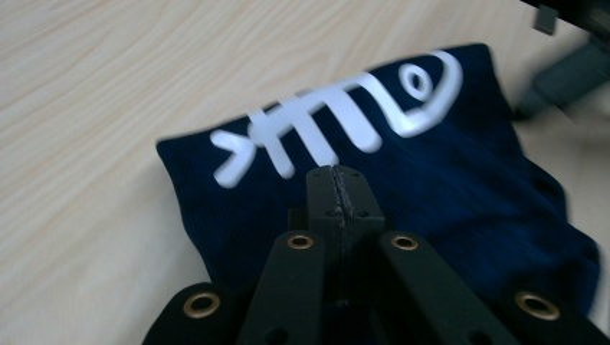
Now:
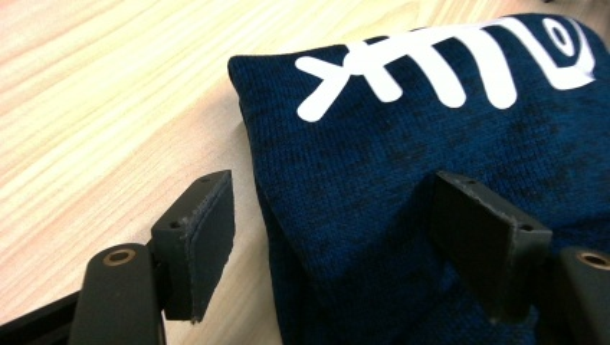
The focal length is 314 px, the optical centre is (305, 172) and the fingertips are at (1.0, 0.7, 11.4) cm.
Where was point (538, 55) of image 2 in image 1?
[387, 107]
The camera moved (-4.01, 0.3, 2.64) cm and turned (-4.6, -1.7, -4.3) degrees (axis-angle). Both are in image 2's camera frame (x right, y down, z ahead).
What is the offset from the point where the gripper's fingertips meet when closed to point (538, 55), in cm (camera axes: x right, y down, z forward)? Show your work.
Match in image 1: (387, 107)
Lens distortion: small
With the camera's turn undone = (387, 107) rotated by (4.6, 1.7, 4.3) degrees = (404, 86)
Shift in x = 404 − 538 = -134 px
Pixels from centre = 404 − 305 = 99 px
Depth = (focal length × move right − pixels from centre × move ahead) / shift = (314 × (-4.01) − 99 × 2.64) / (-134) = (-1259.14 − 261.36) / (-134) = -1520.5 / (-134) = 11.3 cm
Right of the camera = (x − centre x) × depth / focal length = (538 − 305) × 11.3 / 314 = 8.4 cm
Down from the camera = (y − centre y) × depth / focal length = (55 − 172) × 11.3 / 314 = -4.2 cm
Offset = (right, down, depth) − fingertips = (8.4, -4.2, 11.3) − (1.0, 0.7, 11.4) = (7.4, -4.9, -0.1) cm
Between the fingers? no
